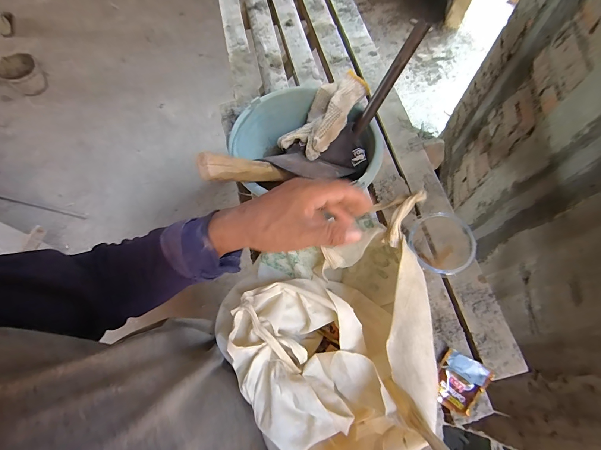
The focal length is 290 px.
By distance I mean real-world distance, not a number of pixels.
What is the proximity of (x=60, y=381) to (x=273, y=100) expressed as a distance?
49.2 cm

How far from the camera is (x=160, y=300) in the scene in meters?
0.364

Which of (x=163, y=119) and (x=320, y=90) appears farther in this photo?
(x=163, y=119)

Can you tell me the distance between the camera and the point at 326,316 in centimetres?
38.1

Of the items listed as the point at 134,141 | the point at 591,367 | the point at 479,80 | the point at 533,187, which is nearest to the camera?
the point at 591,367

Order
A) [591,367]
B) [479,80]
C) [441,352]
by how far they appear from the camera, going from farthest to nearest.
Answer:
[479,80] > [591,367] > [441,352]

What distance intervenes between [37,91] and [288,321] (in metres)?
2.490

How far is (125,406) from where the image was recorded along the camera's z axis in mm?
215

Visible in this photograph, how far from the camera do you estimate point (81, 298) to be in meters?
0.295

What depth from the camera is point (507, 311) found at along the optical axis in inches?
31.08

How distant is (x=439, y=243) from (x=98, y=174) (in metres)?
1.804

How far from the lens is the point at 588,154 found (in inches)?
24.53

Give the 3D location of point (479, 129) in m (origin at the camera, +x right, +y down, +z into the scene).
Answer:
(0.714, -0.382, 1.177)

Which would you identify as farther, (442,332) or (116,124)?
(116,124)

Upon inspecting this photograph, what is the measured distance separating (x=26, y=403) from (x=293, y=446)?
0.225m

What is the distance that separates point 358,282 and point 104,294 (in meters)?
0.368

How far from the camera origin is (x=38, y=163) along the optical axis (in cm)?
173.9

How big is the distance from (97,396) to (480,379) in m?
0.510

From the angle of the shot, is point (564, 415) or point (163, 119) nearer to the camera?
point (564, 415)

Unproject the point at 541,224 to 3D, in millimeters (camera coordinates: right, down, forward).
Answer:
(599, -1, 733)

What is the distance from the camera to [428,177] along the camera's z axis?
2.087ft

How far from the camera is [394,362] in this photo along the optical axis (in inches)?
12.31

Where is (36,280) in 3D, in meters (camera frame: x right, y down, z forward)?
(-0.229, 0.048, 0.256)
